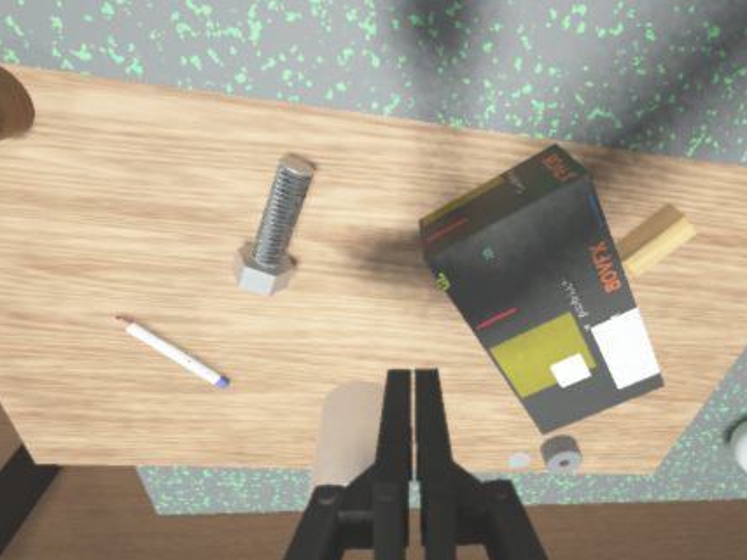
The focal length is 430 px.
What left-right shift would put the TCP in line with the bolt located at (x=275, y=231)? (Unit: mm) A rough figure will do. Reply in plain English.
The horizontal offset in the image from the tool tip to the bolt located at (x=275, y=231) is 80 mm to the left.
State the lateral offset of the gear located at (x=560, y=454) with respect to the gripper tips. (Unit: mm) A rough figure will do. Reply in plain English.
The lateral offset of the gear located at (x=560, y=454) from the gripper fingertips is 136 mm to the right.
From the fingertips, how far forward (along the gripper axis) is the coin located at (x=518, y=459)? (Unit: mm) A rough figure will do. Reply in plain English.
The forward distance from the fingertips along the gripper's pointing direction to the coin located at (x=518, y=459) is 165 mm.
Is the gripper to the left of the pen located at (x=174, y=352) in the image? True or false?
False
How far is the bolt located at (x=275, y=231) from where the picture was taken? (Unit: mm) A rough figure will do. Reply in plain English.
Relative to the camera, the bolt located at (x=275, y=231) sits at a depth of 255 mm.
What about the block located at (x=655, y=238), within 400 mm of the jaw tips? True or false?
True
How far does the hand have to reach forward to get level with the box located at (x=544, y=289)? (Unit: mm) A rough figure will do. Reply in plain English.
In the gripper's forward direction, the gap from the tips to the box located at (x=544, y=289) measures 102 mm.
